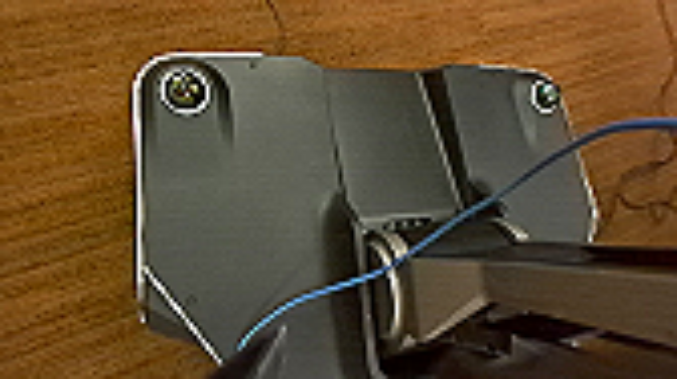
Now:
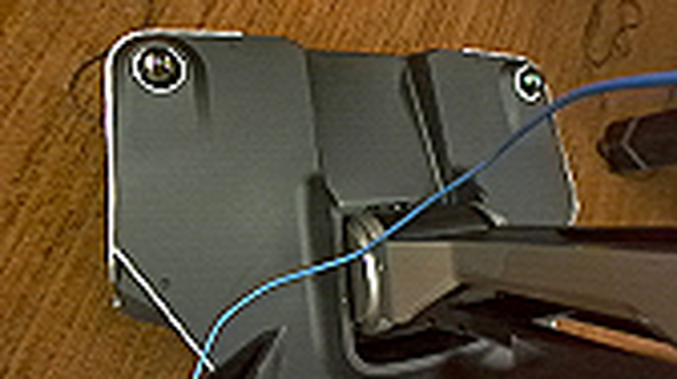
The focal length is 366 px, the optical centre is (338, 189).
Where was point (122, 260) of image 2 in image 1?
[151, 279]
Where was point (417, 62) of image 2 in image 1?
[433, 78]
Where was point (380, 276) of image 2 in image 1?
[405, 293]
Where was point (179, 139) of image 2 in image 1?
[204, 159]
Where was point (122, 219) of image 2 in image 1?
[151, 239]
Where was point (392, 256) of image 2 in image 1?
[418, 273]
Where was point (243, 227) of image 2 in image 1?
[267, 245]
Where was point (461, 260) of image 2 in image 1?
[489, 279]
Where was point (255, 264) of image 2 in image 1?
[280, 281]
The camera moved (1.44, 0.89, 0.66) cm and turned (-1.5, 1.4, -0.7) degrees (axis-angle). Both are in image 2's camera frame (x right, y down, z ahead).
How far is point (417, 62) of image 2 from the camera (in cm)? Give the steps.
Match in image 1: (433, 78)
Lens distortion: small
Without the rotation = (433, 78) rotated by (1.5, -1.4, 0.7) degrees = (426, 69)
Shift in x = 426 - 417 = 9 px, too small to triangulate
Depth by eye ≈ 55.4 cm
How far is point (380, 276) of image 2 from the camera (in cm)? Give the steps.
Match in image 1: (405, 293)
Lens distortion: small
Without the rotation = (405, 293) rotated by (1.5, -1.4, 0.7) degrees = (394, 283)
Shift in x = 394 - 380 = 14 px
Pixels from centre = 394 - 338 = 56 px
Depth = (focal length * move right - pixels from centre * move ahead) / shift = (366 * 1.44 - 56 * 0.66) / 14 = (527.04 - 36.96) / 14 = 490.08 / 14 = 35.0 cm
